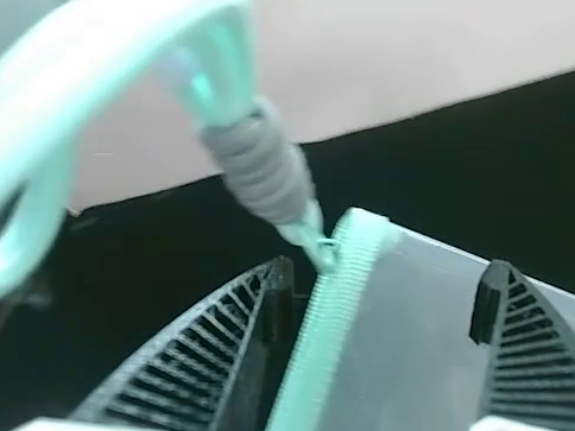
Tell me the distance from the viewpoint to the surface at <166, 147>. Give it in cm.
62.7 centimeters
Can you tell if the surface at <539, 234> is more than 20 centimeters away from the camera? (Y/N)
Y
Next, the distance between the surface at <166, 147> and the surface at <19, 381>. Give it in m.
0.295 meters
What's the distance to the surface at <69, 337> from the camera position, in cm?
60.1 centimeters
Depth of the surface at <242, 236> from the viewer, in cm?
53.7 centimeters
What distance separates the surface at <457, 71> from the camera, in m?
0.450 meters
